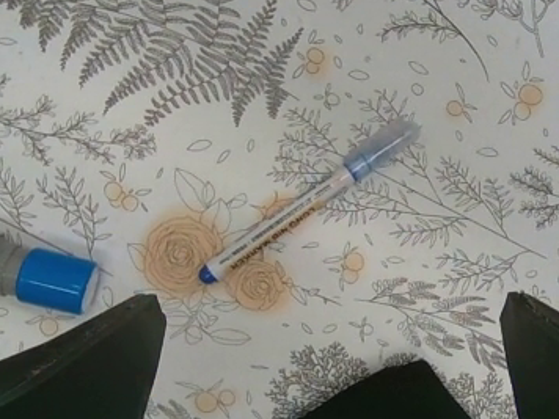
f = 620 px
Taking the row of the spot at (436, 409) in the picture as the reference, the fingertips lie above it.
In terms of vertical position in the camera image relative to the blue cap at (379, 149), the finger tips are further down.
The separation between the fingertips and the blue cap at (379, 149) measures 179 mm.
